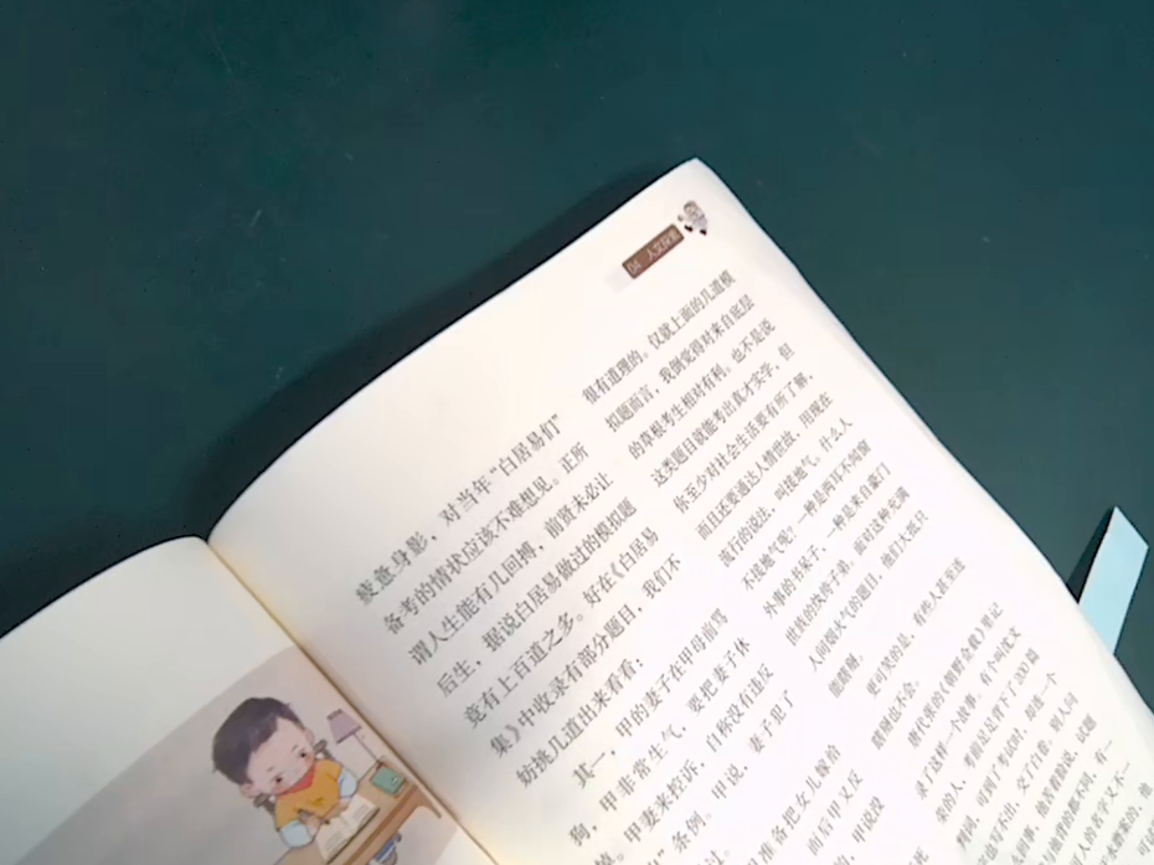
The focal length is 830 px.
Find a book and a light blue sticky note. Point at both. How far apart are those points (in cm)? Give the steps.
Book: at (617, 737), depth: about 18.2 cm
Light blue sticky note: at (1122, 551), depth: about 26.8 cm
Difference in the image plane: about 16.2 cm
Depth difference = 26.8 - 18.2 = 8.6 cm
Distance = sqrt(difference in the image plane^2 + depth difference^2) = sqrt(16.2^2 + 8.6^2) = 18.3 cm
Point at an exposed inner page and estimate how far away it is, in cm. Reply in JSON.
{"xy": [757, 695], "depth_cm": 19.6}
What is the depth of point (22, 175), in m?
0.184
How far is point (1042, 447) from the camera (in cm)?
26.6
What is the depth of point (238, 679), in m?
0.161
